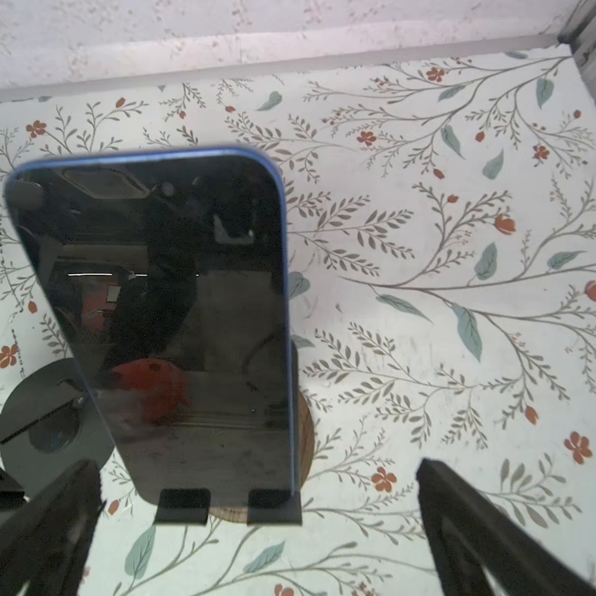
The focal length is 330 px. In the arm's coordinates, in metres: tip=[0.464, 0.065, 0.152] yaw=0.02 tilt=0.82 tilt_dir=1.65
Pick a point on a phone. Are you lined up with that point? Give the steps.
Phone: pixel (152, 237)
Spot straight below the gripper: (268, 462)
Offset right in the image ≈ -0.027 m
Offset up in the image ≈ 0.057 m
Image right, in the arm's axes = (cos(yaw), sin(yaw)) = (cos(0.02), sin(0.02)) = (1.000, 0.020)
Image up, in the arm's axes = (-sin(yaw), cos(yaw)) = (-0.020, 1.000)
Move = offset right * image right + offset up * image up = -0.027 * (1.000, 0.020) + 0.057 * (-0.020, 1.000) = (-0.028, 0.056) m
New position = tip + move = (0.464, 0.065) + (-0.028, 0.056) = (0.436, 0.121) m
Length of the move = sqrt((-0.028)^2 + 0.056^2) = 0.063 m
Lined up (within 0.02 m)? 0.063 >= 0.02, so no
